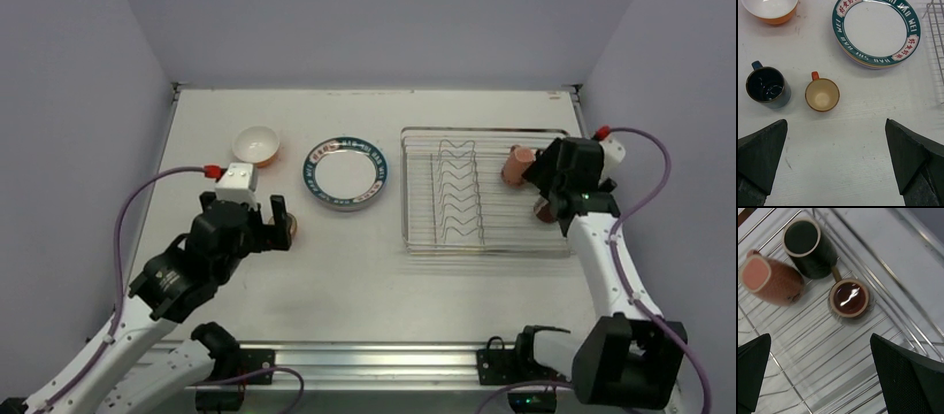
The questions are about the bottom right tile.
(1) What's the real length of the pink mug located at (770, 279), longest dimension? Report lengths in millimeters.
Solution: ~96 millimeters.
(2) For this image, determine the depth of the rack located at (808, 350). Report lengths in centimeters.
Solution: ~30.1 centimeters.
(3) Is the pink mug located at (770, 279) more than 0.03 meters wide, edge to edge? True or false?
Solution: True.
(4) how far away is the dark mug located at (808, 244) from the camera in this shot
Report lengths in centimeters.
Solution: ~19.9 centimeters.
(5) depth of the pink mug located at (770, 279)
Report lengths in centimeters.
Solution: ~20.0 centimeters.
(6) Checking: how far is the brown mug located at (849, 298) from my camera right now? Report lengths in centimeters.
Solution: ~18.0 centimeters.
